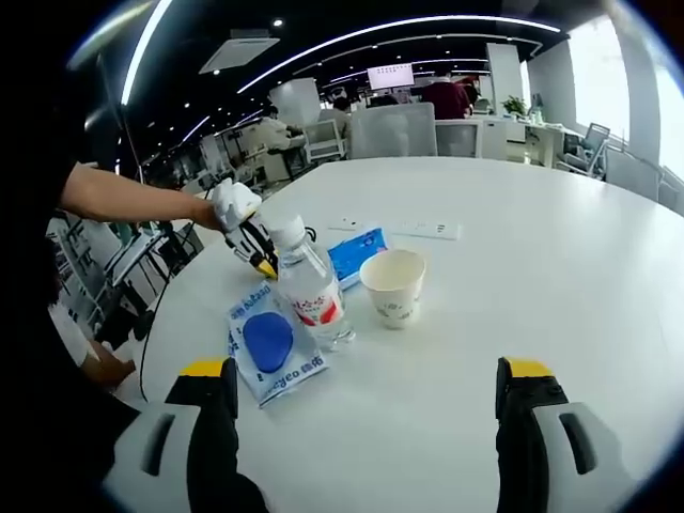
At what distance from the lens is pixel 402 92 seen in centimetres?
256.6

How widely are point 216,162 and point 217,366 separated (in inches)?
267.21

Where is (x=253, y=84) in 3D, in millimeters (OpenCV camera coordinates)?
(-2620, -4294, 3801)

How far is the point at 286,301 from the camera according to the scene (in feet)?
1.16

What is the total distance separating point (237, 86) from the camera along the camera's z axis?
343.5 centimetres

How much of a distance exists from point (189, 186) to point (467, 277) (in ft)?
11.66

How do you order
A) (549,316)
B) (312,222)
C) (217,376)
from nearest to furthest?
(217,376) → (549,316) → (312,222)

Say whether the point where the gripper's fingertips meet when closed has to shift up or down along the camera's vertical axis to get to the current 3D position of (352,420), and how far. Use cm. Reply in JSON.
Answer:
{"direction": "down", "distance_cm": 12.3}

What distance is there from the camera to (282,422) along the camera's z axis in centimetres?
21.2

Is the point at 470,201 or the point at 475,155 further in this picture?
the point at 475,155

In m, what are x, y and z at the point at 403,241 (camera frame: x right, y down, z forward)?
(0.084, -0.039, 0.445)

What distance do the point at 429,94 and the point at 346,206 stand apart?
8.586 ft

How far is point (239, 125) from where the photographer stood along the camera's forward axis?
4.78 meters

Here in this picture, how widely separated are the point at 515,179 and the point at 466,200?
294 mm

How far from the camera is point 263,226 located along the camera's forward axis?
395 millimetres

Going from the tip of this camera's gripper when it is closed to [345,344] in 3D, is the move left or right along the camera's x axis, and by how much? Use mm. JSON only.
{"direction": "left", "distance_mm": 32}

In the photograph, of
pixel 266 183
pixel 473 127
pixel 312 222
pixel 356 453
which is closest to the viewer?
pixel 356 453

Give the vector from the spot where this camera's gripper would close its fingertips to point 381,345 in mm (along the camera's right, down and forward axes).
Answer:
(15, 55, 152)

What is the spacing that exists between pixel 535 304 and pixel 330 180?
83.6 centimetres

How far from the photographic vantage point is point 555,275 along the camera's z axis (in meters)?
0.28

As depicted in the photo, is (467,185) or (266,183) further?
(266,183)

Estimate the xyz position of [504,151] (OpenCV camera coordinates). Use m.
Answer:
(1.789, -1.364, 2.160)

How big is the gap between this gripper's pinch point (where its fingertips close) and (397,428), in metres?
0.14

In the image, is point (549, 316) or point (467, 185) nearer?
point (549, 316)

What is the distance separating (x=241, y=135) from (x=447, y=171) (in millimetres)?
6390

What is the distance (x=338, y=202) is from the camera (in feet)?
2.18

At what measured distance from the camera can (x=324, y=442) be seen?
0.617 feet
